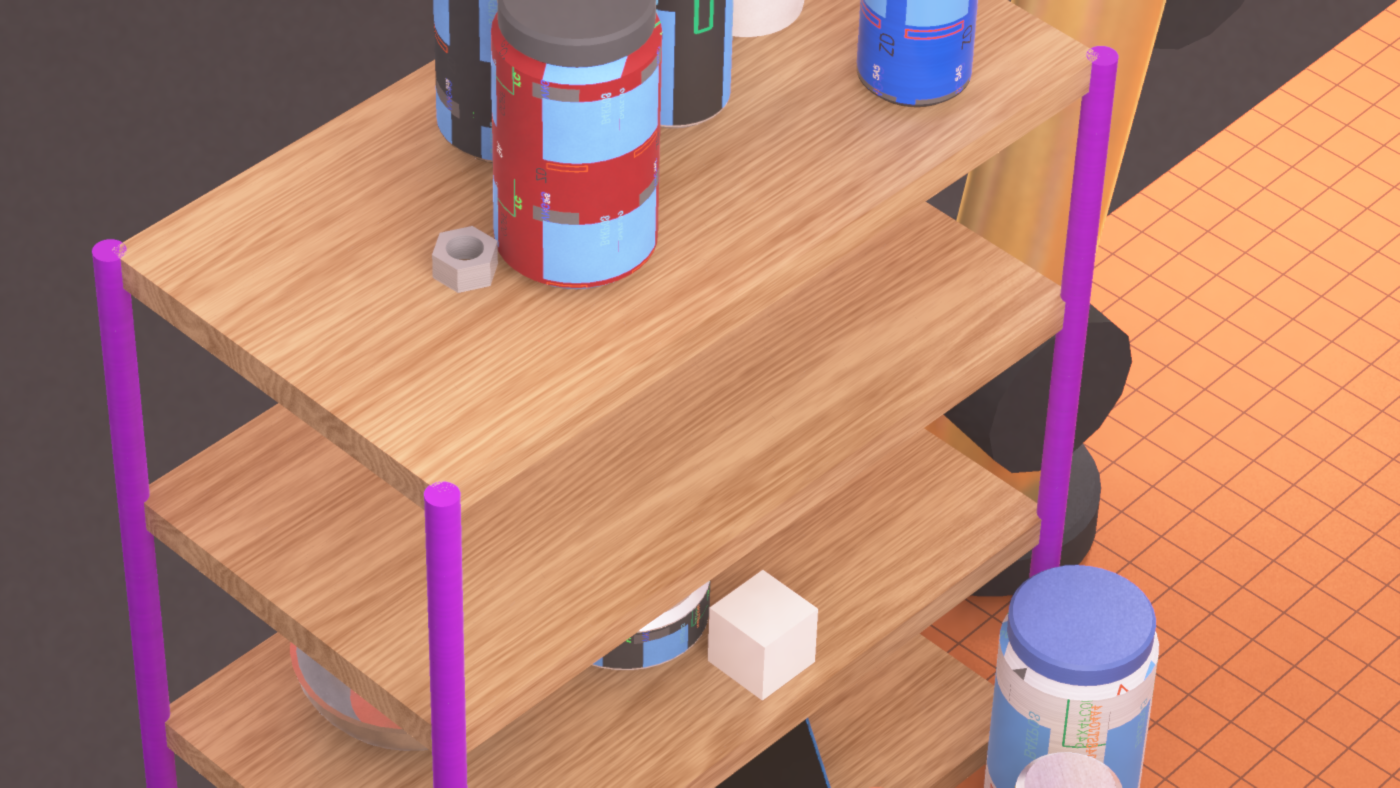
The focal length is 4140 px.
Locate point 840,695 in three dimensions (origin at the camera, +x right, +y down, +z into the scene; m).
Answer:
(0.076, 0.162, 2.229)

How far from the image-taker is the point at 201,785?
3067 millimetres

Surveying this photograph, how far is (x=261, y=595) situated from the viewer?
1.862 metres

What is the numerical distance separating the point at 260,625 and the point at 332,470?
128.7 cm

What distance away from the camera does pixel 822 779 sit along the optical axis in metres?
2.174

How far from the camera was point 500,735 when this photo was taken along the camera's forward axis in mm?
2002

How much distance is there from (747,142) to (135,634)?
379 millimetres

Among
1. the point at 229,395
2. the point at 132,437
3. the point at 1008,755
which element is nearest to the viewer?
the point at 132,437

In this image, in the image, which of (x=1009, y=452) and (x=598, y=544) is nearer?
(x=598, y=544)

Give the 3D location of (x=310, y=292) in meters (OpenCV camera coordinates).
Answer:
(-0.168, -0.044, 1.788)

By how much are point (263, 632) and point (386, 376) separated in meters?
1.461

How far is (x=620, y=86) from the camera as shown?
1.716 m

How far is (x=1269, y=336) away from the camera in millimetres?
2476

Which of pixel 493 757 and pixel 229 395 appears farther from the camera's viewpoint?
pixel 229 395

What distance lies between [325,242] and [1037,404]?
1.773 feet

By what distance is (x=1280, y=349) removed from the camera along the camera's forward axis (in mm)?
2468

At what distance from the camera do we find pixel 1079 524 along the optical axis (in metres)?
2.307
